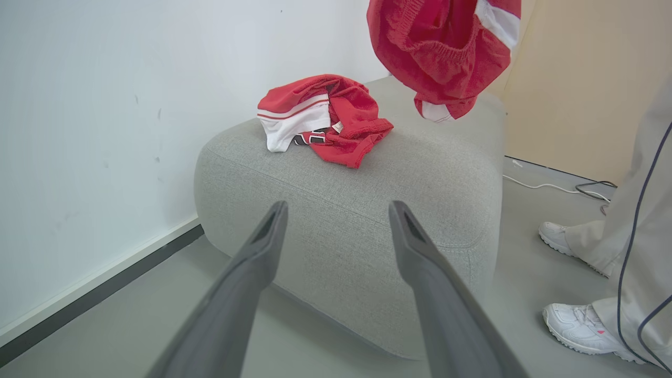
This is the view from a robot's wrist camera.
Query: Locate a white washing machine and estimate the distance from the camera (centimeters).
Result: not in view
Query: What distance is the spot at pixel 139,26 from the camera at? Roughly is fine.
Result: 43 centimeters
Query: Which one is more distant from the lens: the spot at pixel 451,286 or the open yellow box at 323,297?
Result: open yellow box not found
Query: Kindly provide the distance between the grey seat at 368,209 and the spot at pixel 403,242. Roughly is fine.
Result: 27 centimeters
